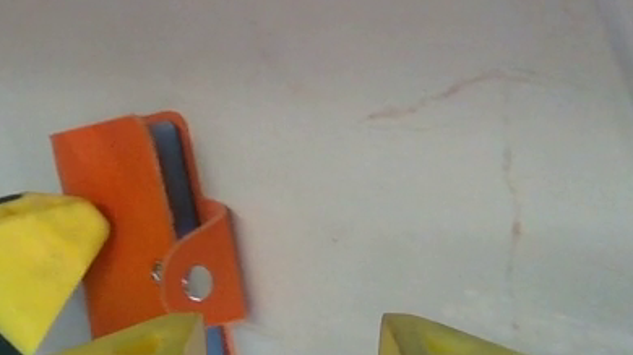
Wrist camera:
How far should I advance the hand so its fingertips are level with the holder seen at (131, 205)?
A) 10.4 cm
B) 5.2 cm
A
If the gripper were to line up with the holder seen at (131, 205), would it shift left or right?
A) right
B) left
B
